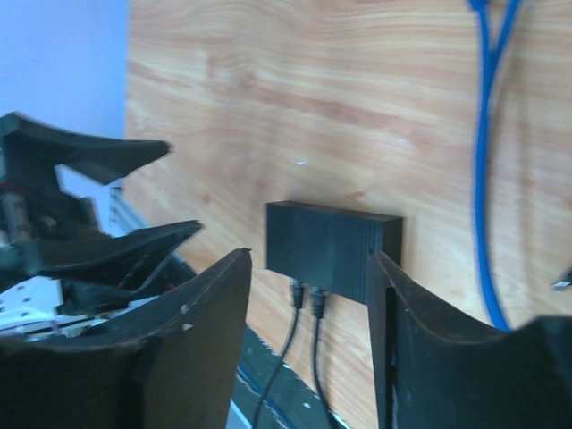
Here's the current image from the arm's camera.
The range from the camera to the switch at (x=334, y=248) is 30.1 cm.
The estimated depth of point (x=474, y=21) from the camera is 22.6 cm.
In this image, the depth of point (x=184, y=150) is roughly 56.2 cm.
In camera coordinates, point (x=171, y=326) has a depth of 7.8 cm.
